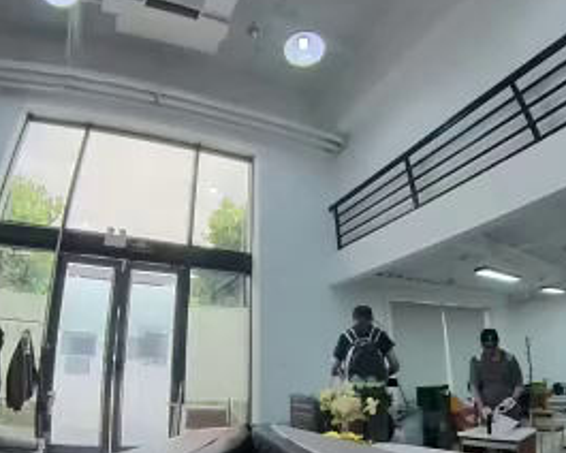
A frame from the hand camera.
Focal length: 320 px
the spot at pixel 159,182 depth from viewpoint	4.32 meters
farther from lens, the spot at pixel 7,330 or the spot at pixel 334,150	the spot at pixel 334,150
the spot at pixel 56,214 observed depth	3.47 meters
the spot at pixel 244,39 distance from viewpoint	4.51 meters
line length the spot at pixel 334,150 to the spot at pixel 244,39	2.22 meters
distance camera to the spot at pixel 315,212	5.00 meters
the spot at pixel 165,73 depth (from camera)	4.46 meters
